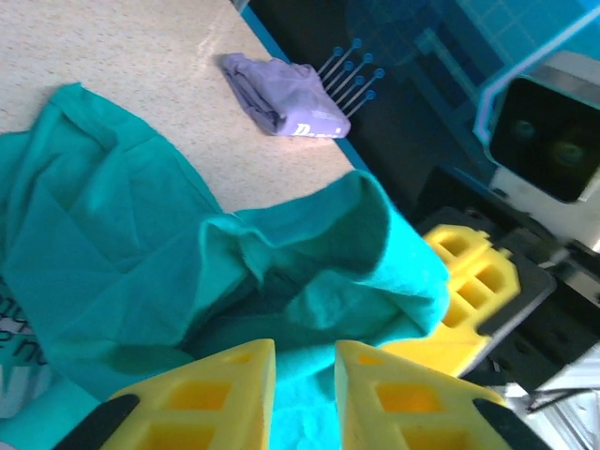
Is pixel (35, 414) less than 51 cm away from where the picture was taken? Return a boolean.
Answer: True
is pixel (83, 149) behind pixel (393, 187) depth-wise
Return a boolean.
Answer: False
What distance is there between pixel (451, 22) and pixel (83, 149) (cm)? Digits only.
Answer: 58.3
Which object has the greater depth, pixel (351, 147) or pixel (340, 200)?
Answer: pixel (351, 147)
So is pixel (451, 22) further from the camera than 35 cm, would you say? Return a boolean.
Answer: True
